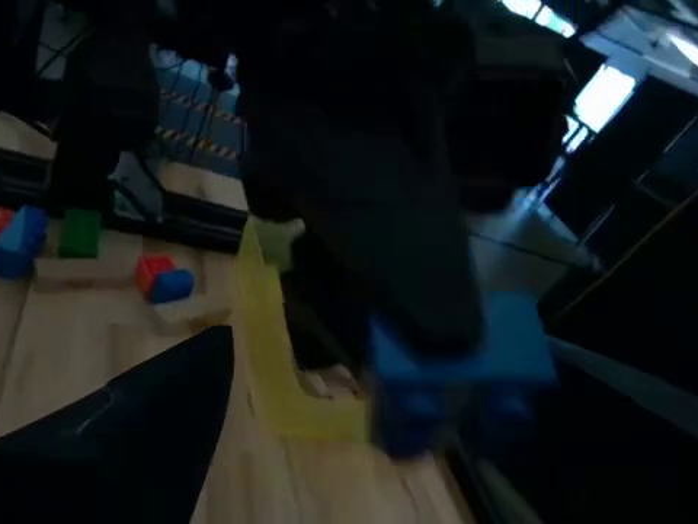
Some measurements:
the smooth blue block seen at (19, 240) measured length: 7 cm
the smooth blue block seen at (19, 240) observed depth: 39 cm
